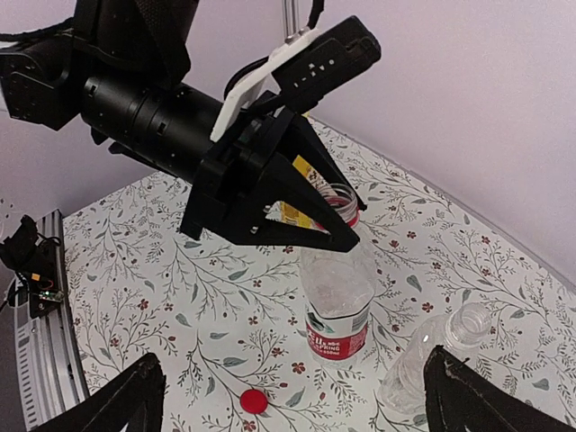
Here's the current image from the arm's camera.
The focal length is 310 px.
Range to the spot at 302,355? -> Roughly 36.3 cm from the viewpoint.
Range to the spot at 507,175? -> Roughly 45.2 cm from the viewpoint.
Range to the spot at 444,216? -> Roughly 52.4 cm from the viewpoint.
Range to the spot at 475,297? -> Roughly 39.6 cm from the viewpoint.
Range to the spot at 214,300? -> Roughly 43.2 cm from the viewpoint.
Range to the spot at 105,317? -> Roughly 40.8 cm from the viewpoint.
